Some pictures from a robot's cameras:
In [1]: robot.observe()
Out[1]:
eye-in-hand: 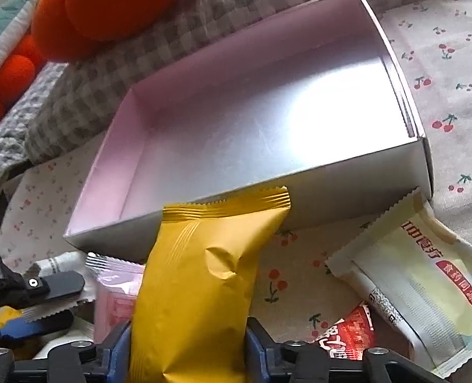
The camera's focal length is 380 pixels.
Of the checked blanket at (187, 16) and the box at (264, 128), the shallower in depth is the box.
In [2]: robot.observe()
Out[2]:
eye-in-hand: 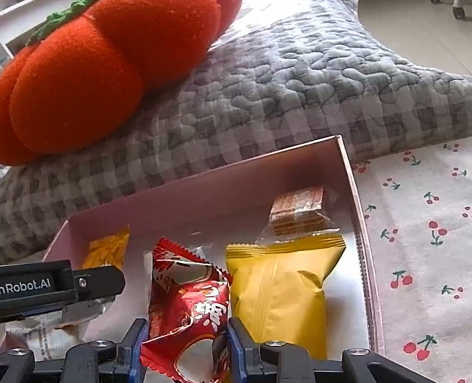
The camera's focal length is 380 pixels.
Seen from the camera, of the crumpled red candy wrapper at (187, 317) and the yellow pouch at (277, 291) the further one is the yellow pouch.
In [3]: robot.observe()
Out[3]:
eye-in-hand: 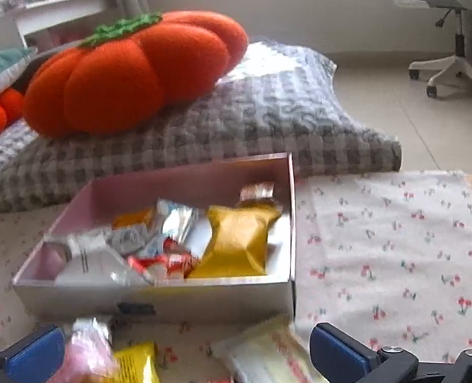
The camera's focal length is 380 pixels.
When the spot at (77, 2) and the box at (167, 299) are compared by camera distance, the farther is the spot at (77, 2).
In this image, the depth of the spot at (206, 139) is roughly 19.1 in.
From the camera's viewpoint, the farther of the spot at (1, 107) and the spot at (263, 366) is the spot at (1, 107).
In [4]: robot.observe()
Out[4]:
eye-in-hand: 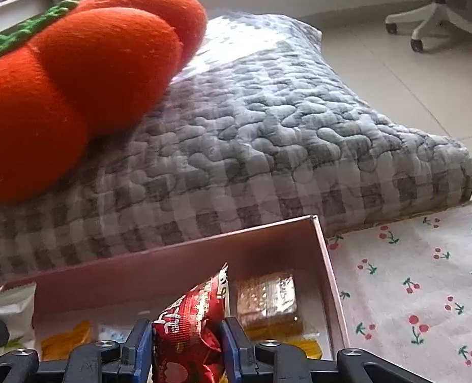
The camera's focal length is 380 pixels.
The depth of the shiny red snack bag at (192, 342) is 4.6 in.
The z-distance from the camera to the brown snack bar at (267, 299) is 8.4 in.
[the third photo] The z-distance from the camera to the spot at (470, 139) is 47.2 in.
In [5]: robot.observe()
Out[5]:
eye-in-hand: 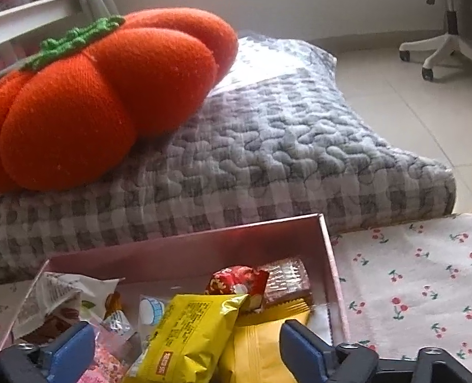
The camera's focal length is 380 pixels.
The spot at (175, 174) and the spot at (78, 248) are 5.0 in apart.
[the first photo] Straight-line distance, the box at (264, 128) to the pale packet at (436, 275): 7.2 in.
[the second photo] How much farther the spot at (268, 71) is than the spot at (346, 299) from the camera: 5.0 in.
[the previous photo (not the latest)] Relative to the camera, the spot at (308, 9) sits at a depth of 75.0 in.
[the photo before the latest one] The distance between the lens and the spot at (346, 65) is 56.9 in.
